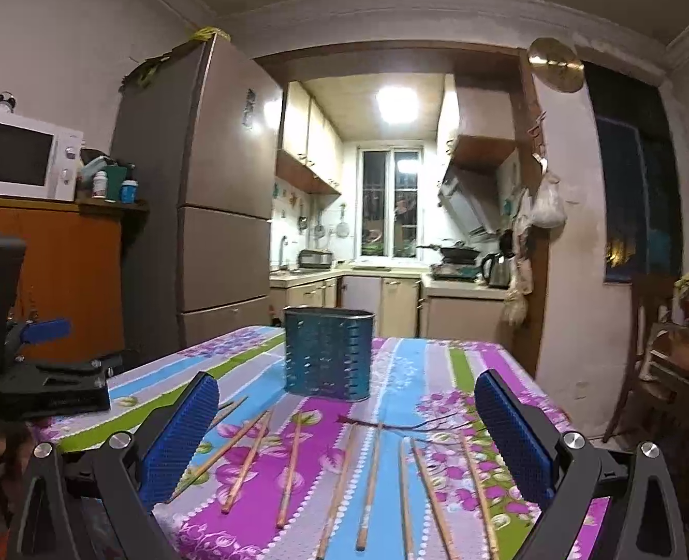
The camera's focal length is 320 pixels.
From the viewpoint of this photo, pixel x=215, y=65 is 905 millimetres away.
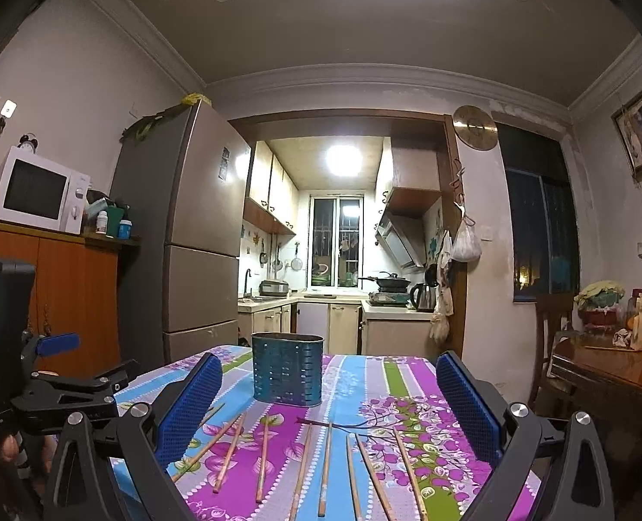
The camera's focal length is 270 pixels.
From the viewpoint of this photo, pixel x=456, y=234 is 1438 millimetres away.
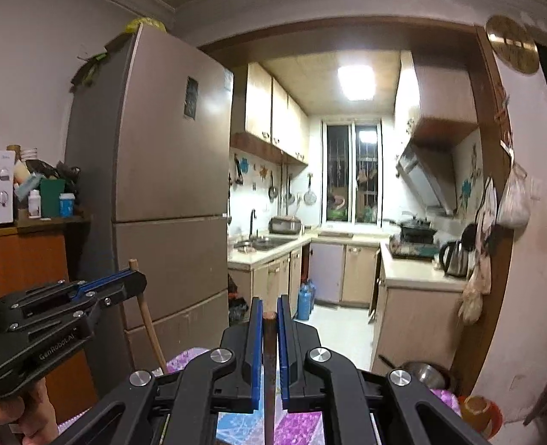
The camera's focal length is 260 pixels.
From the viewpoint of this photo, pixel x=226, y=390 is 58 millimetres away.
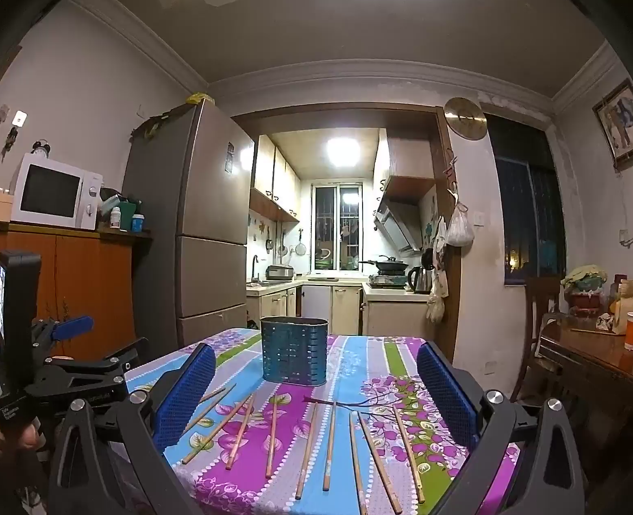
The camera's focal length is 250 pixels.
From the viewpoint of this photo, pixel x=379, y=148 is 2390 millimetres away.
